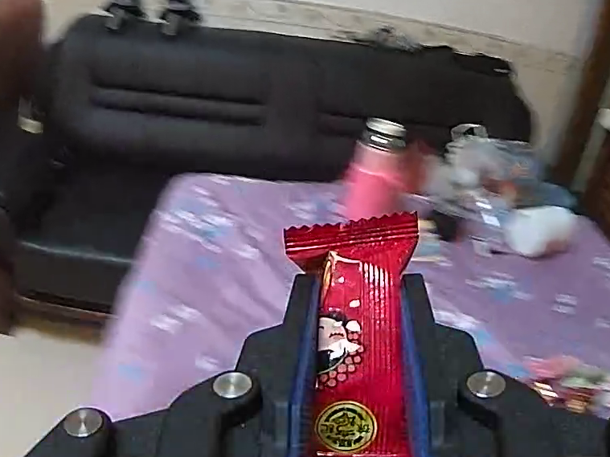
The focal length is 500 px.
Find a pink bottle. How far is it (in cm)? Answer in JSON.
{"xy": [378, 172], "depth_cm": 83.1}
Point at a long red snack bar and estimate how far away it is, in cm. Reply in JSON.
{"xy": [360, 443], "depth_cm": 8.3}
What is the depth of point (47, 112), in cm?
148.6
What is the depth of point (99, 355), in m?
1.272
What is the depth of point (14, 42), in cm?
139.2
